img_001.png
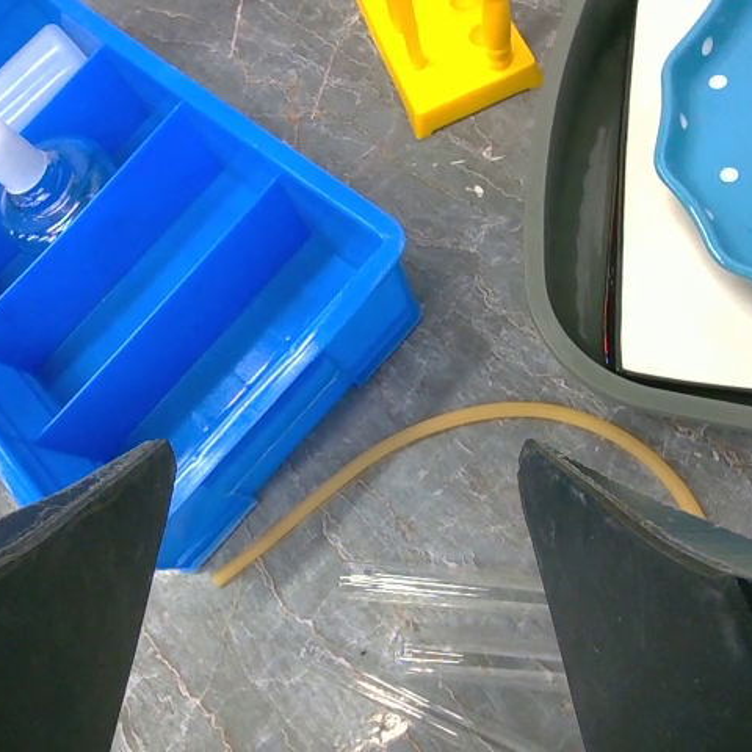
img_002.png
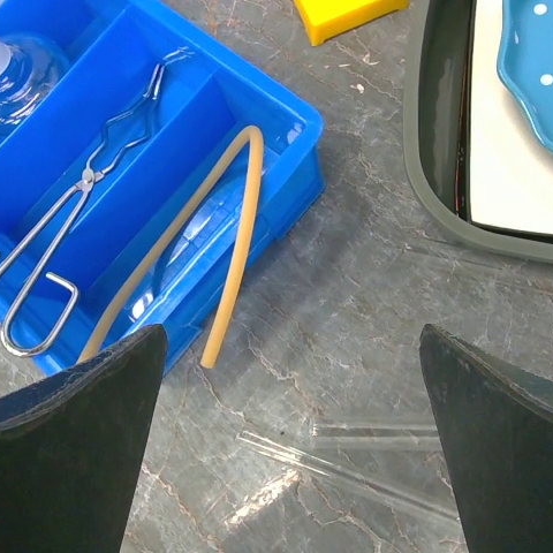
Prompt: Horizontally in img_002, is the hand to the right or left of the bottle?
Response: right

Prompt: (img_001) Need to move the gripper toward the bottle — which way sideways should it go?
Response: left

